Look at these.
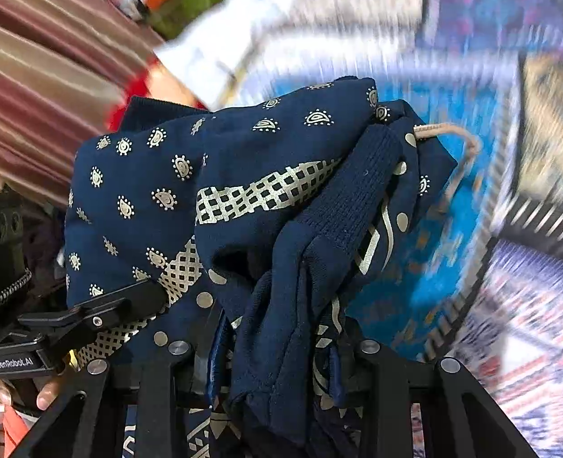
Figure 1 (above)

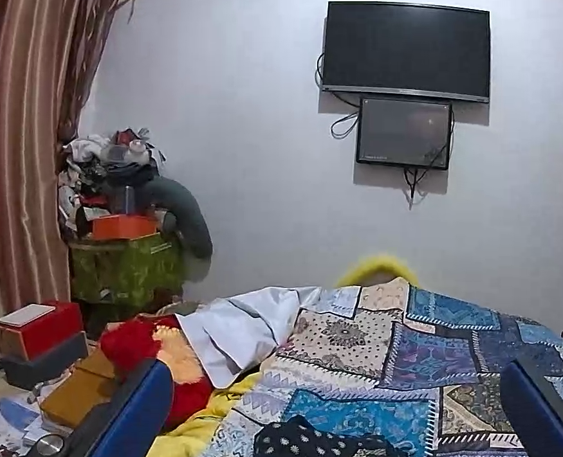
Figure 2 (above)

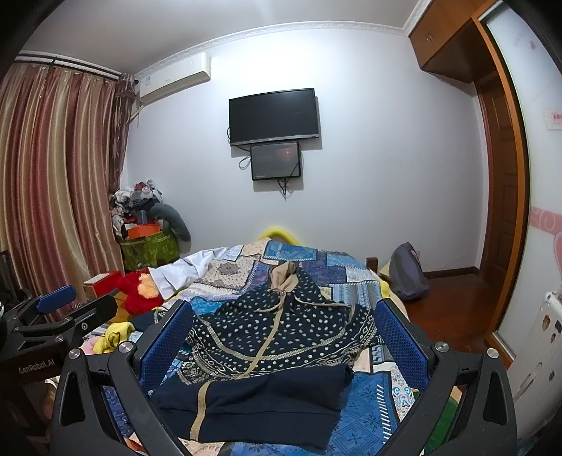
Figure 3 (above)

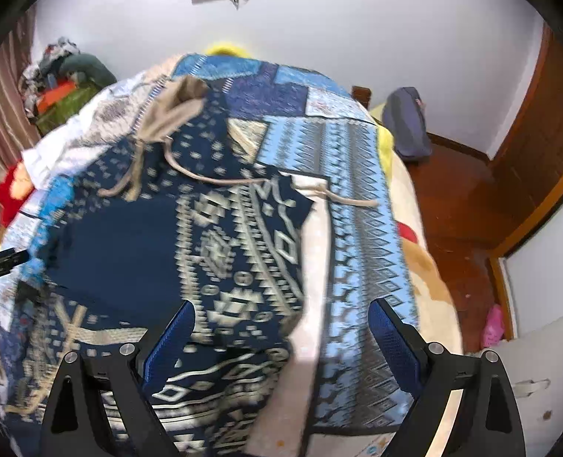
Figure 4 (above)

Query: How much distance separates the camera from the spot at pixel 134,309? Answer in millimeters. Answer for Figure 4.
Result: 168
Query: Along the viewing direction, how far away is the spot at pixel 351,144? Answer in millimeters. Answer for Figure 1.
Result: 109
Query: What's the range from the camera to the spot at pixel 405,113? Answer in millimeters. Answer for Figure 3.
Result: 1426
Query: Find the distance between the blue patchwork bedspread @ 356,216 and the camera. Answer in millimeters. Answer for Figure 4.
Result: 243
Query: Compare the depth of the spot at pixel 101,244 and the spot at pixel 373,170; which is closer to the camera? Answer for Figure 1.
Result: spot at pixel 373,170
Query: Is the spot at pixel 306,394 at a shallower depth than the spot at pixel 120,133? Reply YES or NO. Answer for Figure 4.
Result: YES
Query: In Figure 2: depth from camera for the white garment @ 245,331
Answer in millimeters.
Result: 898
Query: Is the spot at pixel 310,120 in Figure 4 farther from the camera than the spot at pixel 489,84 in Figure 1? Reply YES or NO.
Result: YES
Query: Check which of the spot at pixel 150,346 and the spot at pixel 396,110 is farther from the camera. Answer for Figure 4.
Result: spot at pixel 396,110
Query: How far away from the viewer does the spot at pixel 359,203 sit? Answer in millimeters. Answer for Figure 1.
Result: 96
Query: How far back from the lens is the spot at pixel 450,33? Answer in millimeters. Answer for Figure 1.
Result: 211
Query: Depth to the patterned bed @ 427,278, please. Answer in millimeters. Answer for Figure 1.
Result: 166
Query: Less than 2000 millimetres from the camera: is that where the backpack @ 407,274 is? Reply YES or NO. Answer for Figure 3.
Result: YES
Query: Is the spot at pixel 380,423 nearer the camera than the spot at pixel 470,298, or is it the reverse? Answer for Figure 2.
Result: spot at pixel 380,423
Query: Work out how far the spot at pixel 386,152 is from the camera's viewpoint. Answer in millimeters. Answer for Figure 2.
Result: 1630
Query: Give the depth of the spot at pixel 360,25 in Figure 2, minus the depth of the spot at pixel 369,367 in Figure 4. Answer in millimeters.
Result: 1457
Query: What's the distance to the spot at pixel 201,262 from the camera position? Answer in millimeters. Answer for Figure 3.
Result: 1061
